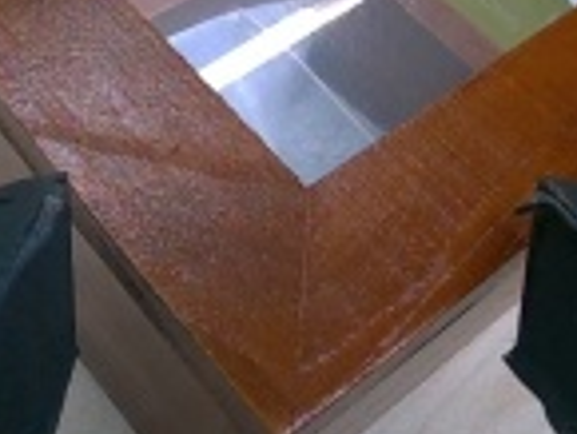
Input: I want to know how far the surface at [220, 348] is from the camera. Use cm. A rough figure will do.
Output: Around 8 centimeters
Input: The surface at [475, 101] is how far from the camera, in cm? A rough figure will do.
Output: Around 10 centimeters
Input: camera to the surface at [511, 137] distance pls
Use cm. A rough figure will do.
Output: Around 10 centimeters
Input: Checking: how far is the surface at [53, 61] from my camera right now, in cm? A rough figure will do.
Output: Around 10 centimeters
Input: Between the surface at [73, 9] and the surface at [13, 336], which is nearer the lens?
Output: The surface at [13, 336]
